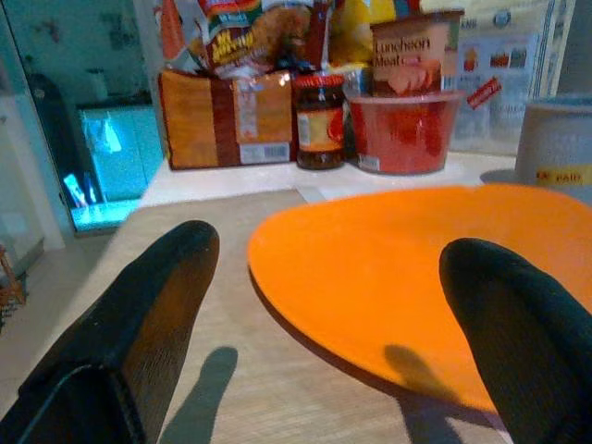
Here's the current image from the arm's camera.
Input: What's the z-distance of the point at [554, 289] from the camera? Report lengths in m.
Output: About 0.073 metres
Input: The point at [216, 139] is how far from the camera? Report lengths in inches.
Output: About 18.9 inches
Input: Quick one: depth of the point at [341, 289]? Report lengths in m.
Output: About 0.206 metres
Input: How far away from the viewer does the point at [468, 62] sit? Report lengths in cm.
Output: About 45.0 centimetres
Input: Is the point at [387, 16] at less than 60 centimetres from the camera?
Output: Yes
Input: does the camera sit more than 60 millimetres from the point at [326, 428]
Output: Yes
